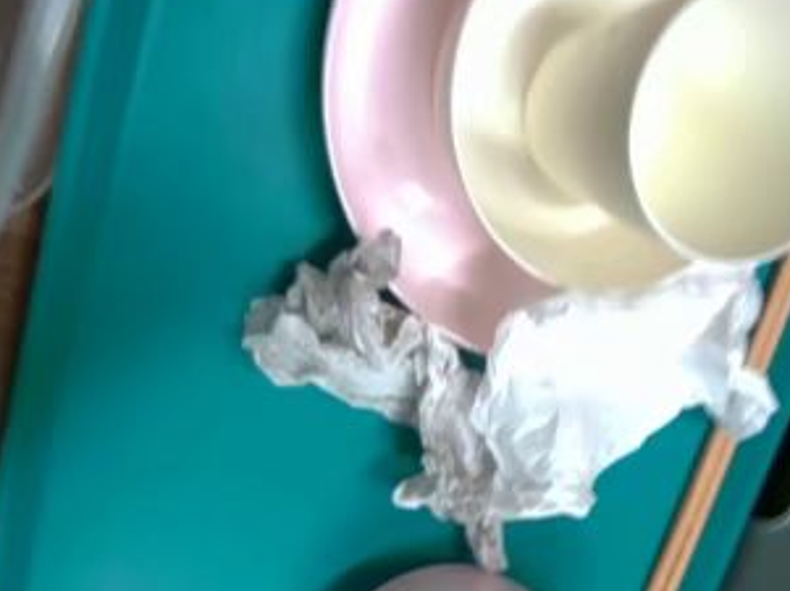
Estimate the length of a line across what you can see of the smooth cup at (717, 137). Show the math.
Real span ≈ 7.5 cm
Edge pixels: (664, 0), (765, 259)
Span in the image = √((765 − 664)² + (259 − 0)²) = 278 px
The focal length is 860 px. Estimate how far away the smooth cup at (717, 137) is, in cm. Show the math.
Depth = focal length × real span ÷ span in the image = 860 × 7.5 ÷ 278 = 23.2 cm
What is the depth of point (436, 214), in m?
0.294
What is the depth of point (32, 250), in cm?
26.7
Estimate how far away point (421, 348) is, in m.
0.287
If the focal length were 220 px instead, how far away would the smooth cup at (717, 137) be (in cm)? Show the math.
Depth = focal length × real span ÷ span in the image = 220 × 7.5 ÷ 278 = 5.9 cm
